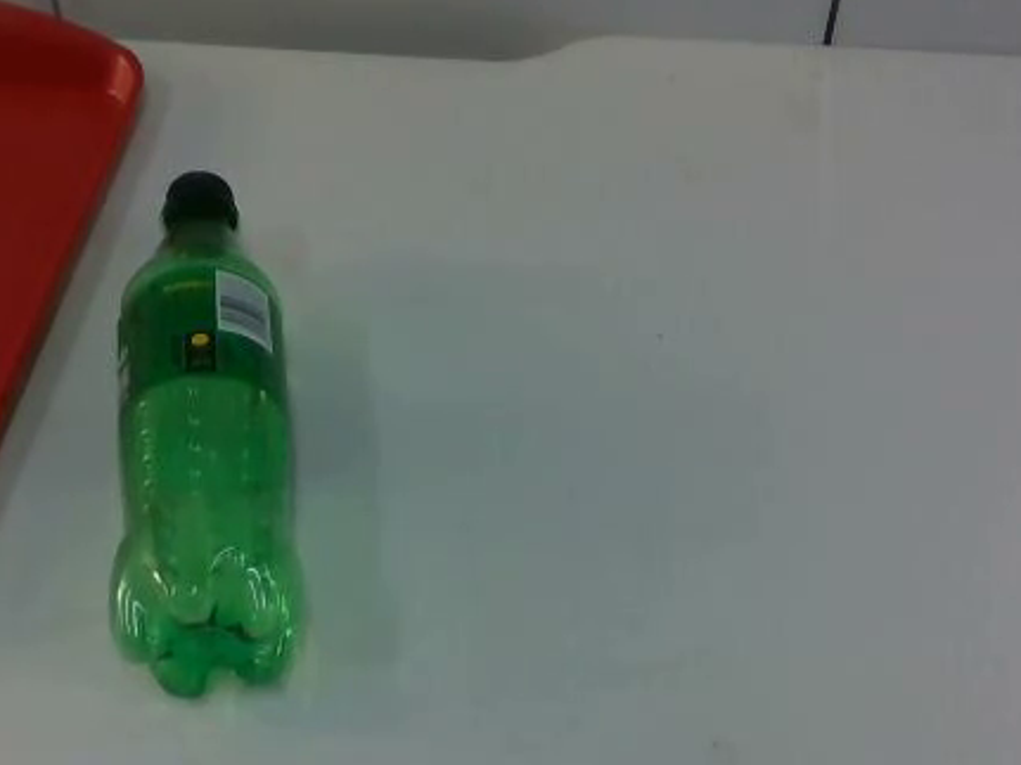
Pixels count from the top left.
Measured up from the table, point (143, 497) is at 4 cm.
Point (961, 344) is 0 cm above the table.
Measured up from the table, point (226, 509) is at 4 cm.
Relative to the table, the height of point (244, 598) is 3 cm.
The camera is 38 cm above the table.
